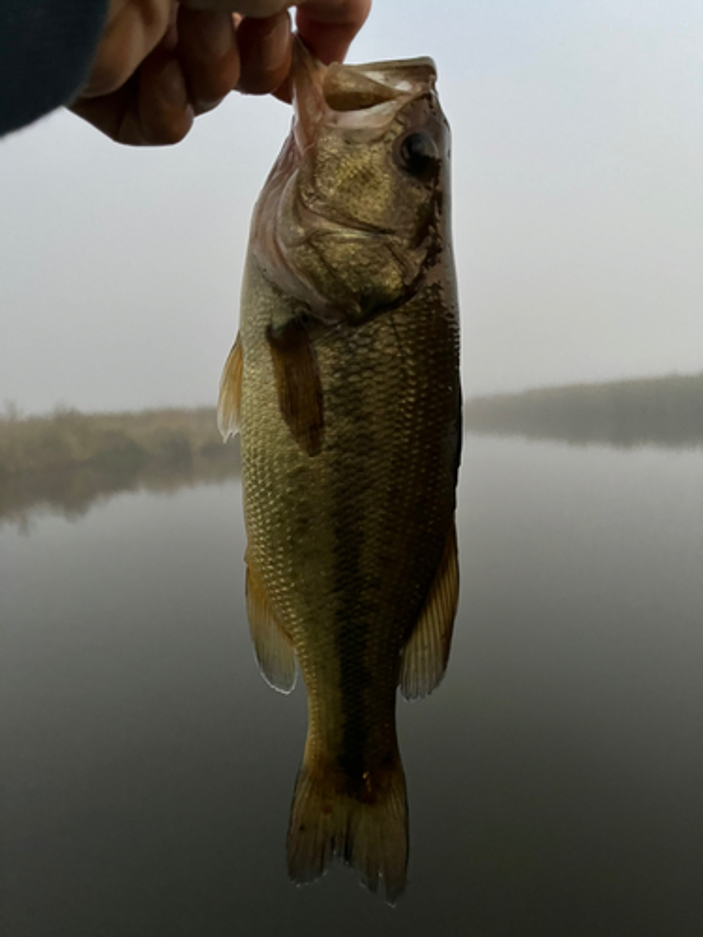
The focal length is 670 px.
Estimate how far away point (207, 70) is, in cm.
22.8
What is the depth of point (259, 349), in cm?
24.4
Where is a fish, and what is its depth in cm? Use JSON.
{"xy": [353, 446], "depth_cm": 24.2}
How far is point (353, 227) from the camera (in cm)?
25.2
